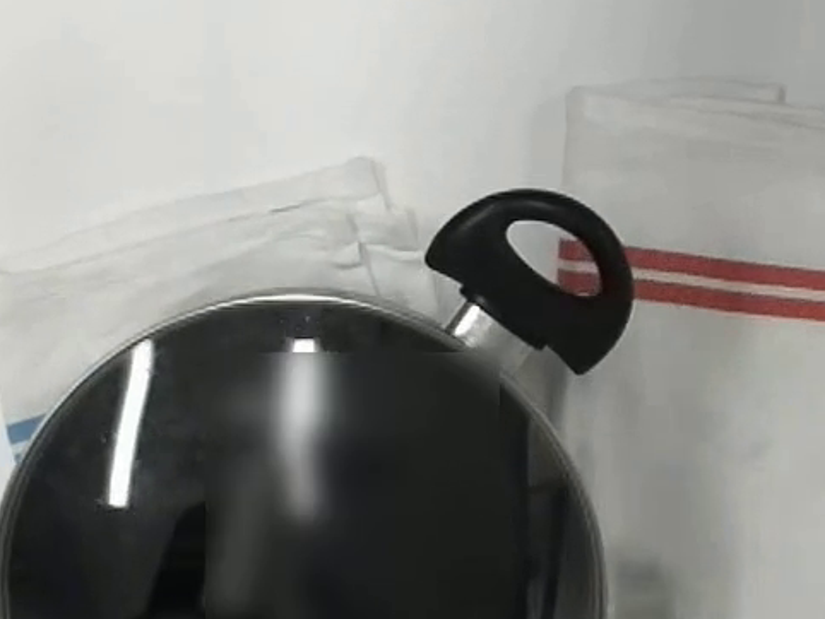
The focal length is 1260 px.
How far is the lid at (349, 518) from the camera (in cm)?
51.2
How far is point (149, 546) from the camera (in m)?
0.521
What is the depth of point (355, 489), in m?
0.516
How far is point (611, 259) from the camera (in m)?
0.483
